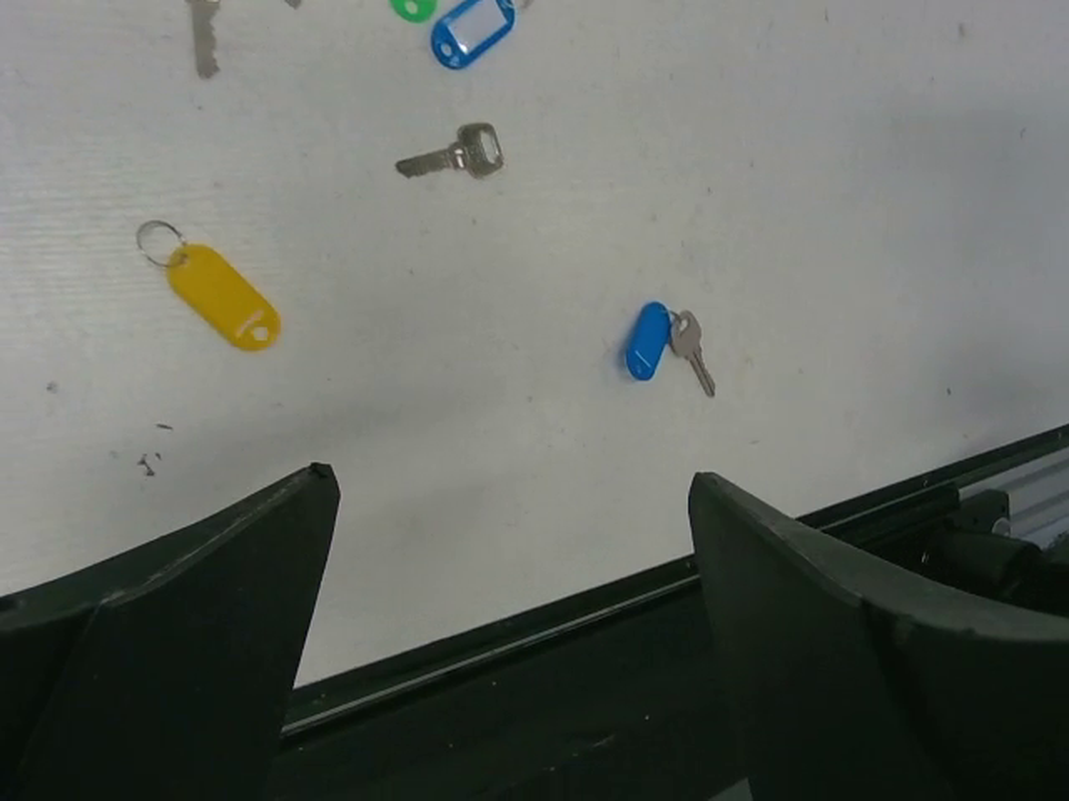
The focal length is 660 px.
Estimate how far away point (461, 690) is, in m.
0.32
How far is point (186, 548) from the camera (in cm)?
9.7
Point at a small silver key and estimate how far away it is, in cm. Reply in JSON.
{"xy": [476, 154], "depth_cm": 30.6}
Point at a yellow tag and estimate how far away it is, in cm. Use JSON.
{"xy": [202, 276], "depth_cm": 25.4}
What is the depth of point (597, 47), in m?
0.33
